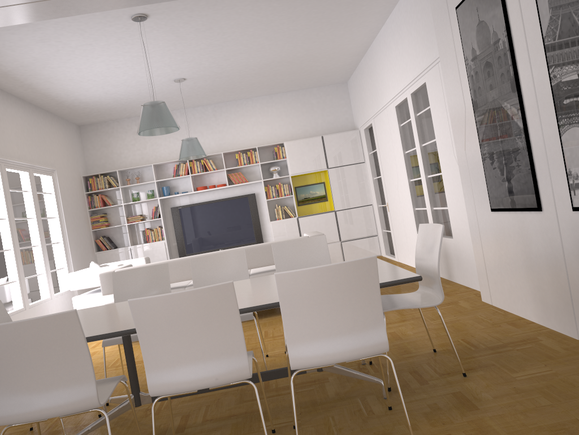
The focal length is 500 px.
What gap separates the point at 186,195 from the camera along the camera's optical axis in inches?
383

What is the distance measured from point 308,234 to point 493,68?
3.03 m

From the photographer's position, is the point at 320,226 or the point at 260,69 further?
the point at 320,226

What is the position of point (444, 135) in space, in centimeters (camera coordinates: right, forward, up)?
(170, 550, 78)

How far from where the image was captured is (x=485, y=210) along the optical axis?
175 inches

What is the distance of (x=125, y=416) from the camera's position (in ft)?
11.2

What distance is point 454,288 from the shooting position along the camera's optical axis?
18.5ft

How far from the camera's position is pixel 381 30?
7.17 m

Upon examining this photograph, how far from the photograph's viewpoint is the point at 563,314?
11.5 ft

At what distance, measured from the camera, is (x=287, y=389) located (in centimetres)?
339

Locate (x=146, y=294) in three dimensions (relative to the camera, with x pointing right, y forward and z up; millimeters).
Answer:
(-1198, 4190, -728)

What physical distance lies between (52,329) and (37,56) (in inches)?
191

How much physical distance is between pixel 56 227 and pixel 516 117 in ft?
23.1

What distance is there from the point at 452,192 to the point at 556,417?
3410mm

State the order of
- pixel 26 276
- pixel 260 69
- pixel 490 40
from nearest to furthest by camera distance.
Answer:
pixel 490 40, pixel 26 276, pixel 260 69

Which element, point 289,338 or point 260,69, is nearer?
point 289,338

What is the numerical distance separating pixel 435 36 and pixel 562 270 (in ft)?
9.60

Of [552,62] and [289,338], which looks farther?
[552,62]

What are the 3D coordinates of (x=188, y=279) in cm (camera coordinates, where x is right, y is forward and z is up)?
(-115, 574, -83)

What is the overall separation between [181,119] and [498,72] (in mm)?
7230

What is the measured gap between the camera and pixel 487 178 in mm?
4257

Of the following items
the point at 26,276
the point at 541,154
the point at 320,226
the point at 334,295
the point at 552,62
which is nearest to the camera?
the point at 334,295

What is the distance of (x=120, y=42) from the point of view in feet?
19.6
